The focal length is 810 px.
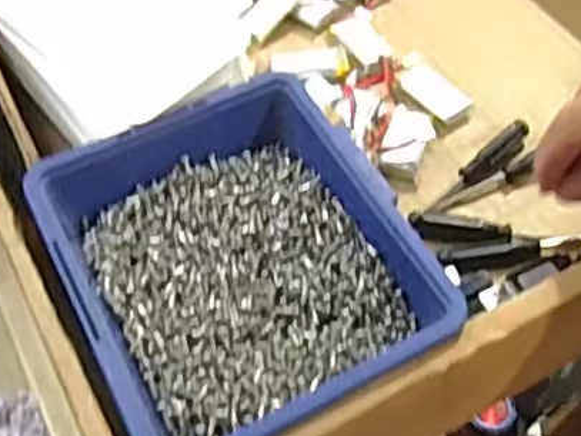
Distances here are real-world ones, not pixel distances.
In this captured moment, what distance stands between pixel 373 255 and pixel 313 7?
0.199m

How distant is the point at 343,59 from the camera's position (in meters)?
0.438

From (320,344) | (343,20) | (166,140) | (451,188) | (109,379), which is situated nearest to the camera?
(109,379)

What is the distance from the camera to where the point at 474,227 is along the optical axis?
37.0 centimetres

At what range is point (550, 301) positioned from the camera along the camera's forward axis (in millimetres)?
294

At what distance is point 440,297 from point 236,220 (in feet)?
0.310

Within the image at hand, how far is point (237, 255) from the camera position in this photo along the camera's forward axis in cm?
33.5

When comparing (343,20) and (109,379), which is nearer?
(109,379)

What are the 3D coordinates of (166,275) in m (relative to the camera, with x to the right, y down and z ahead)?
(-0.049, 0.023, 0.323)

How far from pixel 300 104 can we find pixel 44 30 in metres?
0.138

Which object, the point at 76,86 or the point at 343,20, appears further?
the point at 343,20

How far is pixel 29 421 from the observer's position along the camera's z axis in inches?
12.21

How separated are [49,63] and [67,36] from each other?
0.059ft

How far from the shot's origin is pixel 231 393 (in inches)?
11.50

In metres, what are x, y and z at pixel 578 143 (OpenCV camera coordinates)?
(0.112, -0.029, 0.312)

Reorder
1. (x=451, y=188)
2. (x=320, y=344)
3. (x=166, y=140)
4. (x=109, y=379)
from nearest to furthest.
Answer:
(x=109, y=379), (x=320, y=344), (x=166, y=140), (x=451, y=188)

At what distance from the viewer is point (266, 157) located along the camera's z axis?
35.3cm

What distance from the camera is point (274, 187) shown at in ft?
1.136

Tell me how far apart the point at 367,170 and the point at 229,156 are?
65 millimetres

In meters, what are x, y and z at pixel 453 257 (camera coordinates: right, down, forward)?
(0.072, 0.017, 0.360)

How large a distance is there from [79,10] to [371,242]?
0.192 metres

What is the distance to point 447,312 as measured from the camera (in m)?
0.292

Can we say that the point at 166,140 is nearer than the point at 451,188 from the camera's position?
Yes
